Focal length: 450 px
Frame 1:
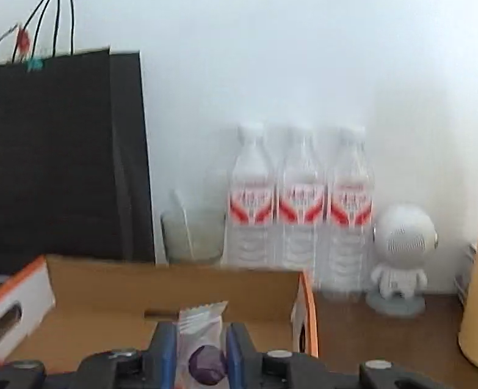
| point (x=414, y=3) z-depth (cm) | 52.6 |
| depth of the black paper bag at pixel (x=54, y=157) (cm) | 52.4 |
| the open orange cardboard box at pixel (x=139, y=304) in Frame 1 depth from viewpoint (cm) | 53.4 |
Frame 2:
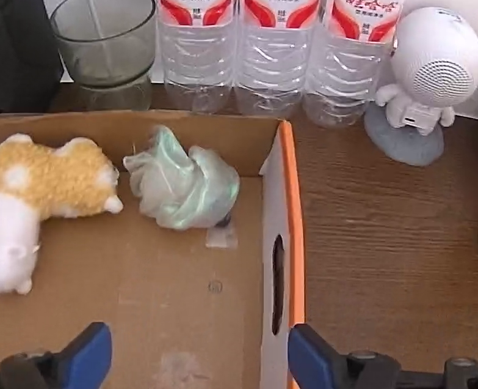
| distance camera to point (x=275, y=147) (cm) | 33.2 |
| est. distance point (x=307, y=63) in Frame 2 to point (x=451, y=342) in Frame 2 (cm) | 24.8 |
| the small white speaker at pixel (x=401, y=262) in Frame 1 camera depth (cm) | 53.8 |
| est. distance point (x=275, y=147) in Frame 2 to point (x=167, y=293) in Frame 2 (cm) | 13.1 |
